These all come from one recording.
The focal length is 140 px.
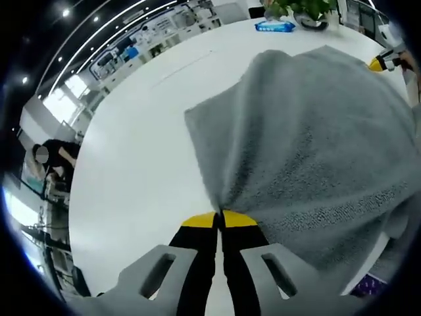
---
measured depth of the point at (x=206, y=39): 54 cm
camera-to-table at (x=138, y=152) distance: 22 cm
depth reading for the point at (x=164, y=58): 57 cm
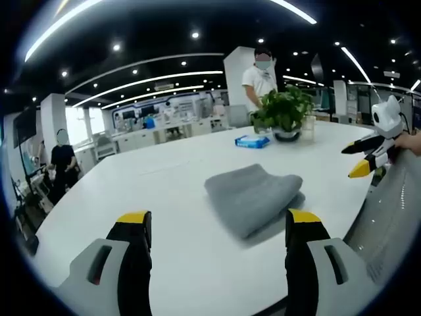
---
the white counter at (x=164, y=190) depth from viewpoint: 41 cm
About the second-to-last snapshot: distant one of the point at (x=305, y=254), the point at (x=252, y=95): The point at (x=252, y=95)
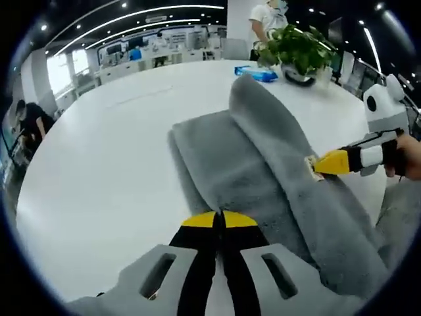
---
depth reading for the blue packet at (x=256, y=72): 47 cm
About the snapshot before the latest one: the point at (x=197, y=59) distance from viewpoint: 391 cm
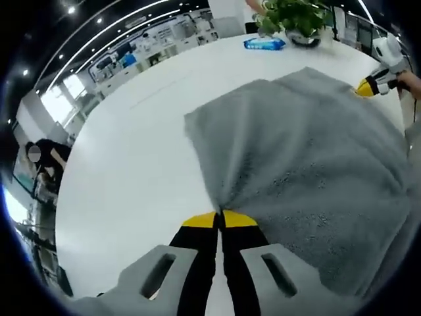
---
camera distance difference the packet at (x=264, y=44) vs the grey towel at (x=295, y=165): 29 cm
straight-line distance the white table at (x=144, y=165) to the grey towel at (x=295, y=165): 21 cm
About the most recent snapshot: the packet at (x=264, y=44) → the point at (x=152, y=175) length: 60 cm
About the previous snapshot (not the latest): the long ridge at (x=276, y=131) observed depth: 17 cm
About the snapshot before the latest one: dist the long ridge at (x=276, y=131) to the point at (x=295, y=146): 3 cm
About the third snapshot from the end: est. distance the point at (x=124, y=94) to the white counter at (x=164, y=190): 637 cm
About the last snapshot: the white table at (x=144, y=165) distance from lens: 20 cm
